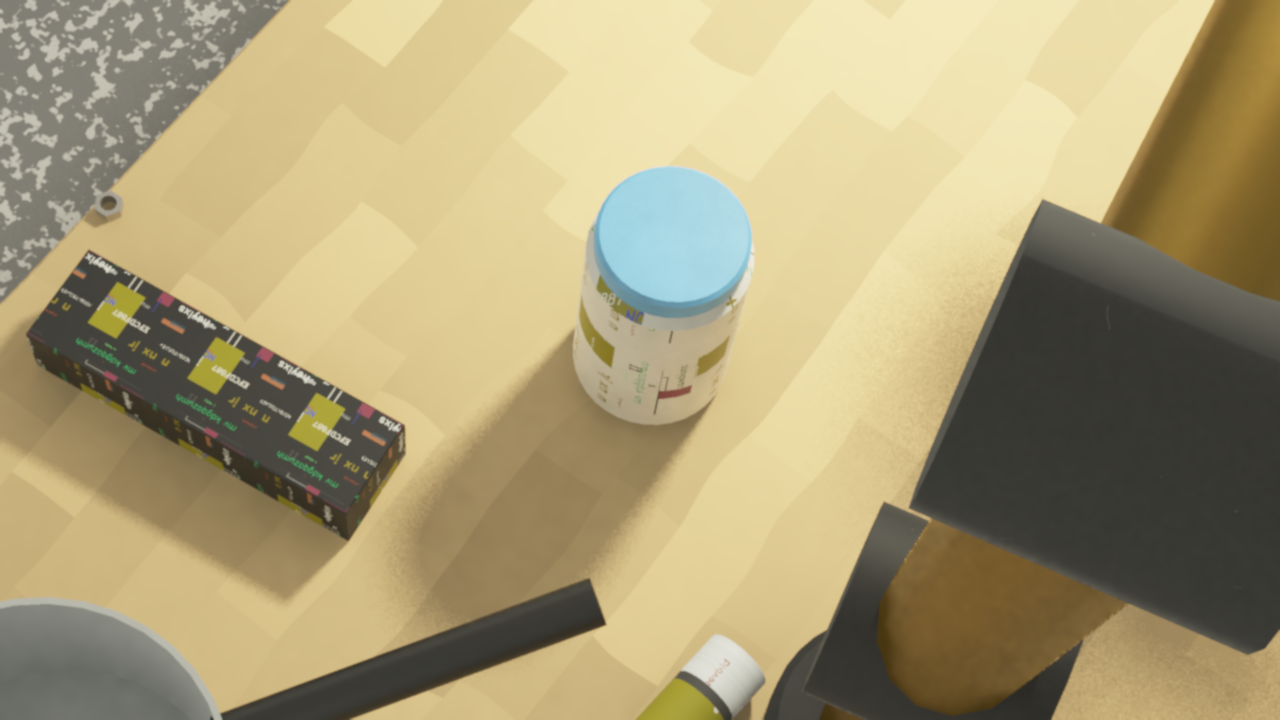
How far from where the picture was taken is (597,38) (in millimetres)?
1298

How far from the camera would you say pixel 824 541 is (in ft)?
3.92

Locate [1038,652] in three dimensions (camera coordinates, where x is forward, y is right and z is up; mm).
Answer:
(790, 128, -94)

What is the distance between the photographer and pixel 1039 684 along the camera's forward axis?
95.4 centimetres

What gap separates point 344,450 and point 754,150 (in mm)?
279

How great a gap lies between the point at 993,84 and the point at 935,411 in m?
0.19

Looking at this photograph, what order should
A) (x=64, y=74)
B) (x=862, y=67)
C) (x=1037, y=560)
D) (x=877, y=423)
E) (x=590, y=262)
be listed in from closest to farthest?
(x=1037, y=560) < (x=590, y=262) < (x=877, y=423) < (x=862, y=67) < (x=64, y=74)

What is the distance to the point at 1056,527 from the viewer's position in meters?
0.59

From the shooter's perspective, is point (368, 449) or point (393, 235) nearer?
point (368, 449)

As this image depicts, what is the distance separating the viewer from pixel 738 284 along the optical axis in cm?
110.4

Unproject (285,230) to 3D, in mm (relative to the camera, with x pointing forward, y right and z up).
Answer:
(1240, -179, 65)

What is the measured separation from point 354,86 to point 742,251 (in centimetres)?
27.8

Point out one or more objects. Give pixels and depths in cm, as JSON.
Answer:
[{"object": "box", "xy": [218, 394], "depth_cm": 115.9}, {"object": "battery", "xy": [709, 685], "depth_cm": 112.7}]

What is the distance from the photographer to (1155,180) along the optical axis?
2.079 feet

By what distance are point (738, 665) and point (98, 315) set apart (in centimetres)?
34.6

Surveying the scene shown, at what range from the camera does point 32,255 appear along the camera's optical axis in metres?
1.98

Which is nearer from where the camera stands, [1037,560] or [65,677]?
[1037,560]

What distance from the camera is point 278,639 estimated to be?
1154 mm
